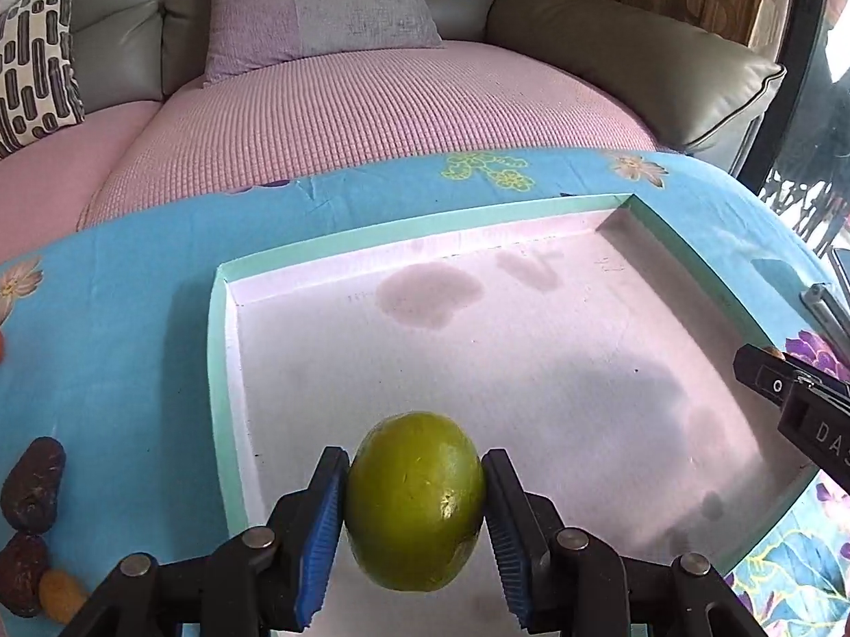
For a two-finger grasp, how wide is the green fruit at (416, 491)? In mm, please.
Roughly 35 mm.
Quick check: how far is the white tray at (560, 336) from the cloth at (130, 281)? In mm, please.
Roughly 272 mm.
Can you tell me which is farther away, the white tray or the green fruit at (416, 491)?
The white tray.
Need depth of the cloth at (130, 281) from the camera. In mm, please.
Roughly 236 mm.
